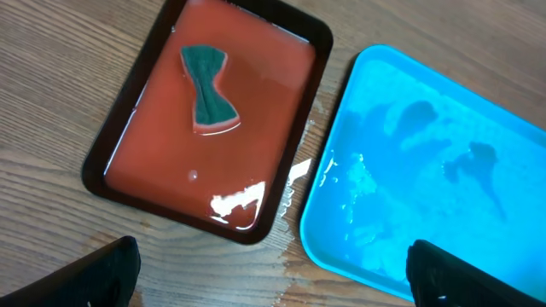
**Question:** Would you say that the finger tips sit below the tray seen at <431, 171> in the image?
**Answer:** yes

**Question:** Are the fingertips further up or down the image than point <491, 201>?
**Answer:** down

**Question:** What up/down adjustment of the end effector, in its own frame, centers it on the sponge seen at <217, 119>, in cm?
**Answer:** 2.3 centimeters down

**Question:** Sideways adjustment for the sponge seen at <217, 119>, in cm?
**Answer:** 6.0 centimeters to the left

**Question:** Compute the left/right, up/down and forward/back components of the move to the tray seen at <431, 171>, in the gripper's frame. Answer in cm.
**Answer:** 21.6 centimeters to the right; 11.6 centimeters down; 26.0 centimeters forward

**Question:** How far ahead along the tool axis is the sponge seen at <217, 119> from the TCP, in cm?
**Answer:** 20.7 centimeters

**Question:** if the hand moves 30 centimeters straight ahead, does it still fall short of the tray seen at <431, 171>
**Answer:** no

